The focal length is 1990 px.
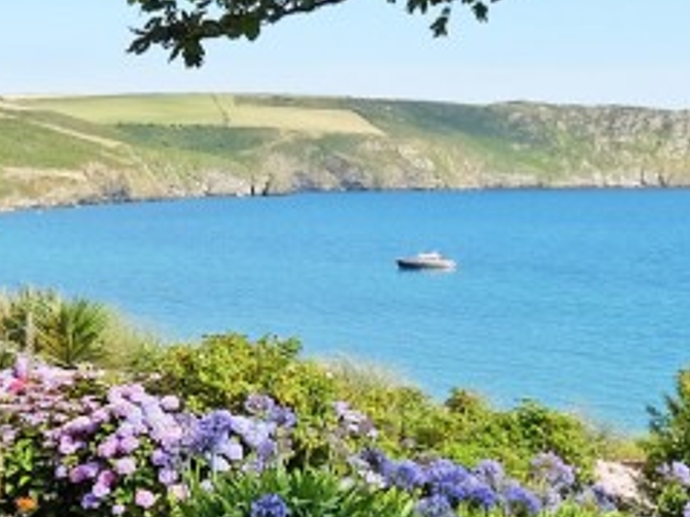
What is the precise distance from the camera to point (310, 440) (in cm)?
1271

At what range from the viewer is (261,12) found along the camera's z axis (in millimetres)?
5752

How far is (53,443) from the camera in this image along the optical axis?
41.2 feet

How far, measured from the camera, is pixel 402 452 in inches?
499

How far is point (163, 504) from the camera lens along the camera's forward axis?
1207cm

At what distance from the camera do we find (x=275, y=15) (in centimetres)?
578
